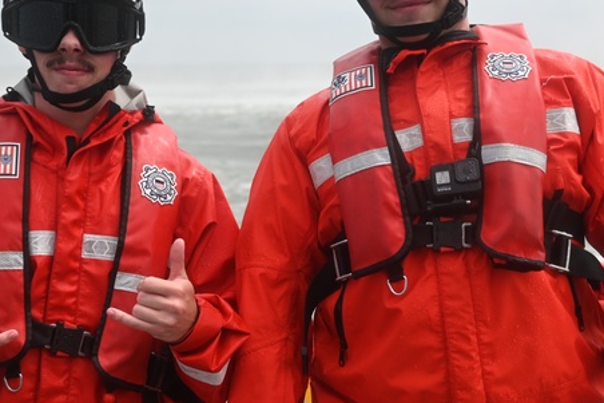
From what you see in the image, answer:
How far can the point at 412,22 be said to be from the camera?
6.69ft

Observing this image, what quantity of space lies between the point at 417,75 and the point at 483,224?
40 cm

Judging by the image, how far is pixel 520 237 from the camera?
1.85 metres

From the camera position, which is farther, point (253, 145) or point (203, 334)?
point (253, 145)

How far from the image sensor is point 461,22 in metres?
2.11

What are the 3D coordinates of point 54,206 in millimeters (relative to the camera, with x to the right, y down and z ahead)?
(-607, 12, 2111)

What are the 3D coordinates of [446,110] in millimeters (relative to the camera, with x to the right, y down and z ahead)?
(329, -208, 1974)

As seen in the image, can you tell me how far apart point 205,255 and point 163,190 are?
190mm

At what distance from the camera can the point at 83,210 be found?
211 centimetres

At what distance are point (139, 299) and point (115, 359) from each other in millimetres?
253

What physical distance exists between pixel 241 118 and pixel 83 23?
118 ft

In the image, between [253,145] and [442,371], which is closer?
[442,371]

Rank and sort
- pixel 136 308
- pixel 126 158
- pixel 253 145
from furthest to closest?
pixel 253 145, pixel 126 158, pixel 136 308

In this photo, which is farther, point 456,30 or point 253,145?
point 253,145

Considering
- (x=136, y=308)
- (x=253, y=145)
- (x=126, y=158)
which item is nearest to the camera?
(x=136, y=308)

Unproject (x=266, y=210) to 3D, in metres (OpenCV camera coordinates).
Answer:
(-0.08, 0.02, 2.01)

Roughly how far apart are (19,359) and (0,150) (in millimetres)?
507

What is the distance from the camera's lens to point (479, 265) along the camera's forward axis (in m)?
1.89

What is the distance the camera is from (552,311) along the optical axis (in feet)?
6.19

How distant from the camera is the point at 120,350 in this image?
203 centimetres

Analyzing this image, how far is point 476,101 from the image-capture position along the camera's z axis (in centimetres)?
195

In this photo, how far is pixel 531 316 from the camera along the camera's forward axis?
1872 millimetres

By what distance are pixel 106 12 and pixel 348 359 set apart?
3.47 ft
